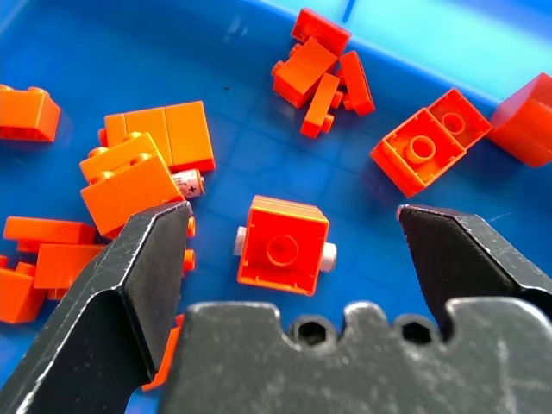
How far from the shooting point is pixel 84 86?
17.3cm

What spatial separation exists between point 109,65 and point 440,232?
178 mm

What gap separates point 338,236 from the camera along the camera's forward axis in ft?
0.55

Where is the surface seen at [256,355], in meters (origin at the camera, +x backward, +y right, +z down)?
(-0.048, -0.002, 0.021)

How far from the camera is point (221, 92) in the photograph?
0.18 metres

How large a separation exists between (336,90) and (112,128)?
0.11 m

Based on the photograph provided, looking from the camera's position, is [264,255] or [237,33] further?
[237,33]

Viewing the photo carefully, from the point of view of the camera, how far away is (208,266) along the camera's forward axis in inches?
6.18

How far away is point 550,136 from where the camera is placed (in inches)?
6.28

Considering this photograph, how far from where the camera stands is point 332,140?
0.18 metres

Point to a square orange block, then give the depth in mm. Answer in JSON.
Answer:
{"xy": [283, 245], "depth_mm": 133}

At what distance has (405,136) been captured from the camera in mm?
165

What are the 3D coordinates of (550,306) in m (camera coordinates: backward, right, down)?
(-0.059, 0.049, 0.018)

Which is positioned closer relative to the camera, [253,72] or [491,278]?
[491,278]

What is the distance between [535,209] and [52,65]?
26.2cm

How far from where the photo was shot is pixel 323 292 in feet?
0.52

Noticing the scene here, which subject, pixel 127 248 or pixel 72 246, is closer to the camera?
pixel 127 248

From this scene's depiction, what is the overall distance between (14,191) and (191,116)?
0.284 feet
